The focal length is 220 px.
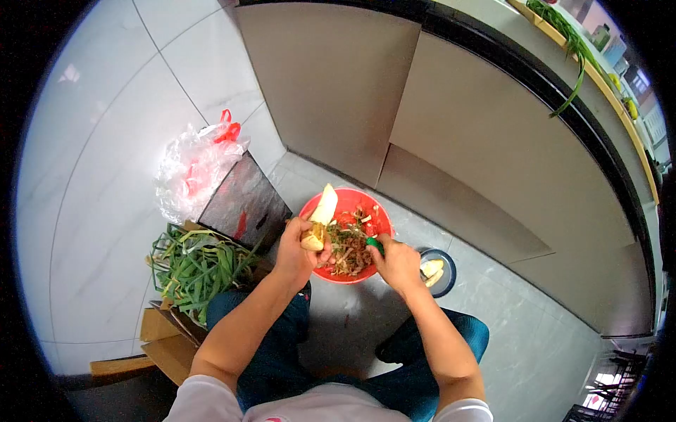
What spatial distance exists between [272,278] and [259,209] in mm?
357

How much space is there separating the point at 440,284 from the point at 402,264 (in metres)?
0.486

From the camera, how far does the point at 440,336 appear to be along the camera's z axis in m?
0.311

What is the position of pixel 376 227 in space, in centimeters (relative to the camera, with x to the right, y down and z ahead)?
(9.0, 2.0, 67.0)

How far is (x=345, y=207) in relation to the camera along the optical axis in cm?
73.2

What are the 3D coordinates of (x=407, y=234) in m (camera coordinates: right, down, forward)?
(0.267, 0.059, 0.940)

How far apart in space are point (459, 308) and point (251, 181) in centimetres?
95.7

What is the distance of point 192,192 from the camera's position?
1.266ft

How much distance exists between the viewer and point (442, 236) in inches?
35.42

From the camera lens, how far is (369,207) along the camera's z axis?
67.6cm

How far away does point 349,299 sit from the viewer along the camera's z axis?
0.812 meters

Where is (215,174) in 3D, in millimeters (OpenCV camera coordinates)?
(-271, -96, 377)

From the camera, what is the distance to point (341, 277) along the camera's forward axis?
0.603 m

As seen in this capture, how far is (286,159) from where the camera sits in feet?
3.221

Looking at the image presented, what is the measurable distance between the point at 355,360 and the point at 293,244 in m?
0.687

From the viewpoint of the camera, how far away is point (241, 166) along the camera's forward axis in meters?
0.435

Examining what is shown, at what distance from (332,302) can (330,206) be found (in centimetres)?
53.9

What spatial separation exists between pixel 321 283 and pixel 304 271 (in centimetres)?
50.6
